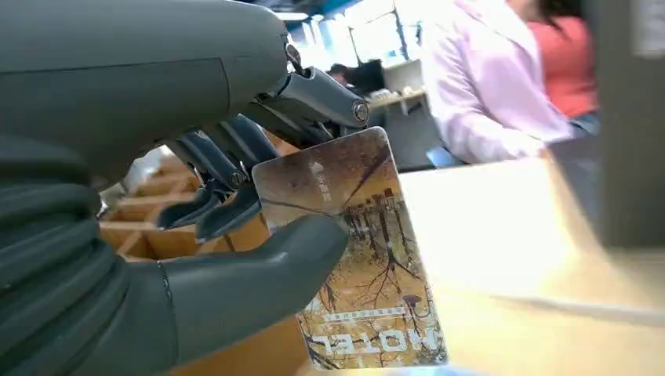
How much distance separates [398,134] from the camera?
249.8 centimetres

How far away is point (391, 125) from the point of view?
249.9cm

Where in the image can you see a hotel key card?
(353, 259)

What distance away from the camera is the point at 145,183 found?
30.1cm

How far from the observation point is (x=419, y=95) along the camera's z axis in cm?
233.0
